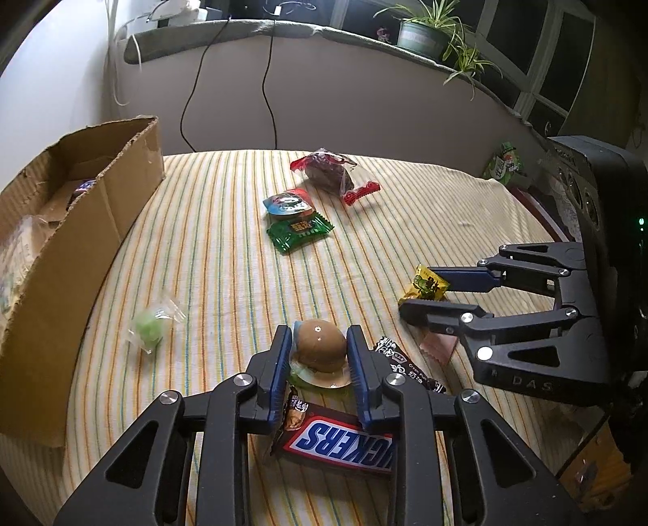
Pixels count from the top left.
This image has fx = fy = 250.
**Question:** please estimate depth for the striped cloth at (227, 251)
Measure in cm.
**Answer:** 15.9

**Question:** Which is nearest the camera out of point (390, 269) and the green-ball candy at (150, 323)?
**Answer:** green-ball candy at (150, 323)

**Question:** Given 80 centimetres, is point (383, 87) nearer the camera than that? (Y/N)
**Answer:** Y

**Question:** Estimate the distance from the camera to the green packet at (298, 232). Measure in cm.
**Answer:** 17.5

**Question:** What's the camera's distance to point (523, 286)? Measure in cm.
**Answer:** 12.2

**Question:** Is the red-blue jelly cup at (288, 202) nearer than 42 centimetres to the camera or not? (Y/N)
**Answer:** Y

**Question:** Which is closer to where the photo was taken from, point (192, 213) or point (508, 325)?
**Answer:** point (508, 325)

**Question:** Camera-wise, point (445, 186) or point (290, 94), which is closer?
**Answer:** point (445, 186)

